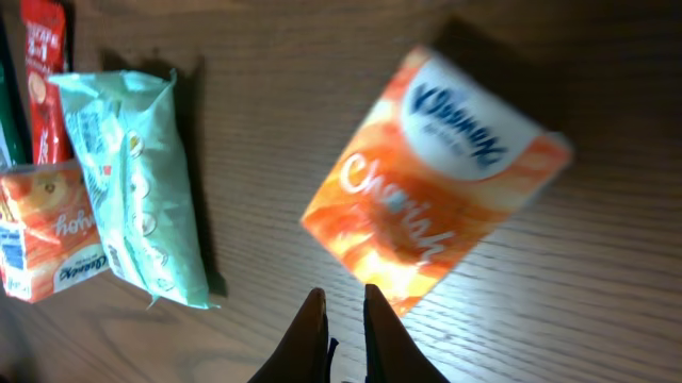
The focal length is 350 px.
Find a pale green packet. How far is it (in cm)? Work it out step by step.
Pixel: (117, 102)
Edges: (111, 72), (145, 289)
Size in pixels = sqrt((145 - 111)**2 + (289 - 72)**2) = 220 px
True size ~ 11.3 cm
Depth = focal length * true size / size in pixels = 350 * 11.3 / 220 = 18.0 cm
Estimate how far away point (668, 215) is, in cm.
10.3
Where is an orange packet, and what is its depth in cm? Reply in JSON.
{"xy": [449, 160], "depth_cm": 10.0}
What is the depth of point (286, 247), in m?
0.17
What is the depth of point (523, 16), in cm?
10.6
